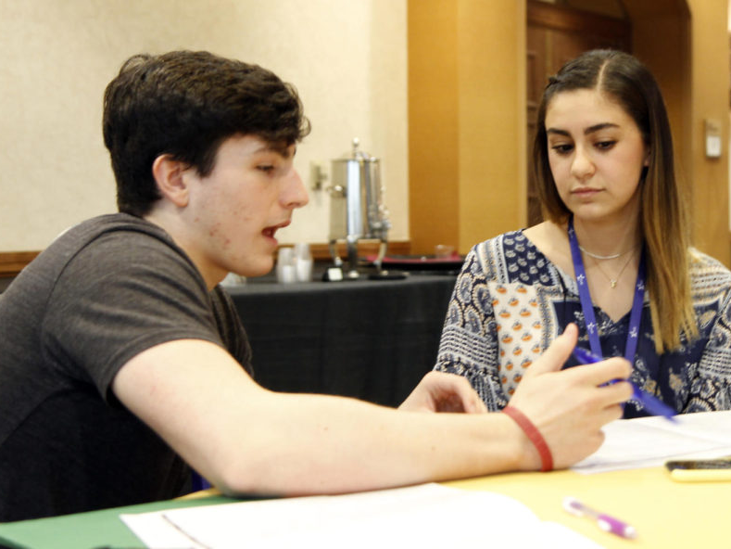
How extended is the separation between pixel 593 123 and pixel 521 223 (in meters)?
3.28

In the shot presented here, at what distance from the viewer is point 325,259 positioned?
14.1ft

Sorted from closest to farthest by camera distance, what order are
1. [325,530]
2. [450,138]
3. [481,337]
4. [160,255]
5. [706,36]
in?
[325,530]
[160,255]
[481,337]
[450,138]
[706,36]

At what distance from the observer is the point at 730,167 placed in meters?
6.88

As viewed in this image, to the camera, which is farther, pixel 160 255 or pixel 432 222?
pixel 432 222

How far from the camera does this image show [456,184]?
4.64 metres

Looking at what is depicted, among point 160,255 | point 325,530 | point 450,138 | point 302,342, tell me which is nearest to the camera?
point 325,530

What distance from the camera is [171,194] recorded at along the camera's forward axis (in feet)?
3.88

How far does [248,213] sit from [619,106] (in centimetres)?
93

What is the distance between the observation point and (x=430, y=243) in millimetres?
4760

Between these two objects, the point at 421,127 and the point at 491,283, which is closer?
the point at 491,283

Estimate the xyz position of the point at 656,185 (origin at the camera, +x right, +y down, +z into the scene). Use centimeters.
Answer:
(60, -18, 178)

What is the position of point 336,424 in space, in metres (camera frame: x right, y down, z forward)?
(-0.03, 0.15, 0.87)

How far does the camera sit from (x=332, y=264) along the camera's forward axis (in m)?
4.18

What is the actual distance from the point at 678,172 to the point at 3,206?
2.42 metres

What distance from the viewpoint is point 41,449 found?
1.03 meters

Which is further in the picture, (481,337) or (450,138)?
(450,138)

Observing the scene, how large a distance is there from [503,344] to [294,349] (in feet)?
4.07

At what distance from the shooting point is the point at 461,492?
88 cm

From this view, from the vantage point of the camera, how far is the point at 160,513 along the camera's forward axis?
0.82 meters

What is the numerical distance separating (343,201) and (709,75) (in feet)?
13.7

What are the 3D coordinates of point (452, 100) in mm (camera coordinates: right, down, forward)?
(465, -928, 4637)

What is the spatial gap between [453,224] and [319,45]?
1.17 meters
